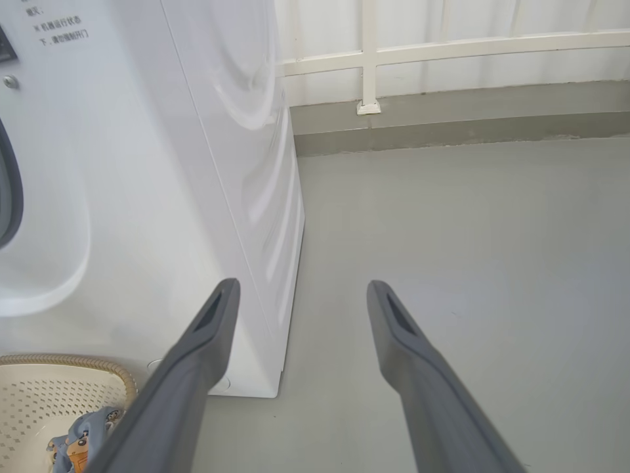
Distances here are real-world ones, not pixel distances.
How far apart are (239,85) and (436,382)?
270mm

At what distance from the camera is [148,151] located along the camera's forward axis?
0.167 metres

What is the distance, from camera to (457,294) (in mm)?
490

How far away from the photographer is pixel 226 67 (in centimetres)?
24.2

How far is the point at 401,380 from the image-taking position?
0.081 m

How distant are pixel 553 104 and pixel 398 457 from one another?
33.11 inches

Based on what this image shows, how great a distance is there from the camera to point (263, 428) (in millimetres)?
379

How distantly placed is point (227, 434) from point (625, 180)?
2.684 feet

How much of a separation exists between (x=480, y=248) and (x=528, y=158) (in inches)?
12.51

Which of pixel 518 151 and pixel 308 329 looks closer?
pixel 308 329

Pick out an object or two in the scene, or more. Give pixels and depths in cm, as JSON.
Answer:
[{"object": "white railing", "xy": [464, 46], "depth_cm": 76.8}]

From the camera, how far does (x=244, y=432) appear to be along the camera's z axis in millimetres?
378

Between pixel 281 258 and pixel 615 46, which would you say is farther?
pixel 615 46

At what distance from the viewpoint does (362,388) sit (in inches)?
15.85

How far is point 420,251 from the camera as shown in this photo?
559 millimetres

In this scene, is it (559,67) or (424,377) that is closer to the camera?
(424,377)

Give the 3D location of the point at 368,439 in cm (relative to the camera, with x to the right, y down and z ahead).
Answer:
(6.0, 22.6, 36.0)

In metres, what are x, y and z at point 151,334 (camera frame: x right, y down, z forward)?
(-0.156, 0.094, 0.298)
